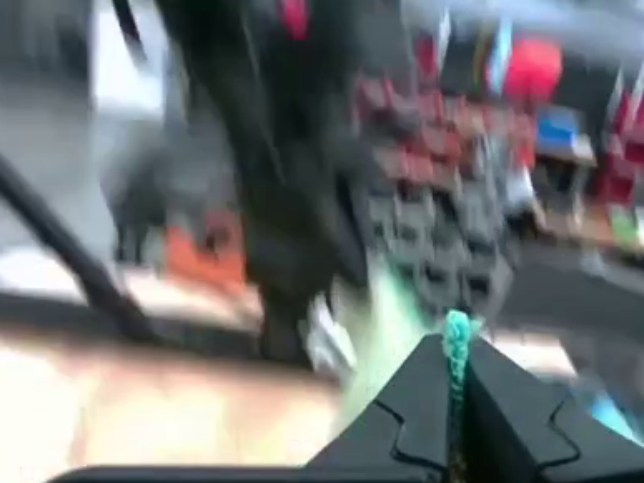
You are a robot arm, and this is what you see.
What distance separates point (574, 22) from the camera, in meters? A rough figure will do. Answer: around 3.9 metres
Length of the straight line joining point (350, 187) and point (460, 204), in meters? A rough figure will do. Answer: around 2.0 metres
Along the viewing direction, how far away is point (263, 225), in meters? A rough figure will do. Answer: around 0.3 metres
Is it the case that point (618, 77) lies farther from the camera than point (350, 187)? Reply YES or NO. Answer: YES
